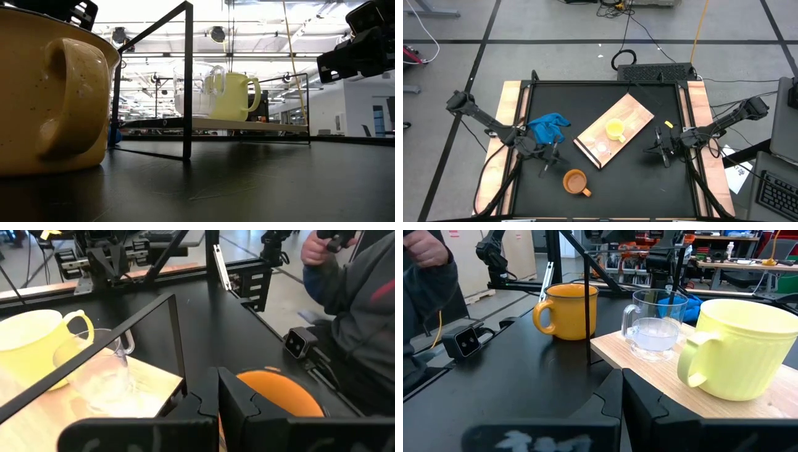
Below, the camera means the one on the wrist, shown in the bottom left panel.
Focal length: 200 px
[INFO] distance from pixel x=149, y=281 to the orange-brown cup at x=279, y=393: 22.9 inches
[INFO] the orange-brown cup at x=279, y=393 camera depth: 8.8 inches
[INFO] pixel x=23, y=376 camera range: 10.1 inches
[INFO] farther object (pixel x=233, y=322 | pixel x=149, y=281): pixel x=149, y=281
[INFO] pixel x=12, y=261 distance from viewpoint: 145.0 inches
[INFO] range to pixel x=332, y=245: 20.5 inches
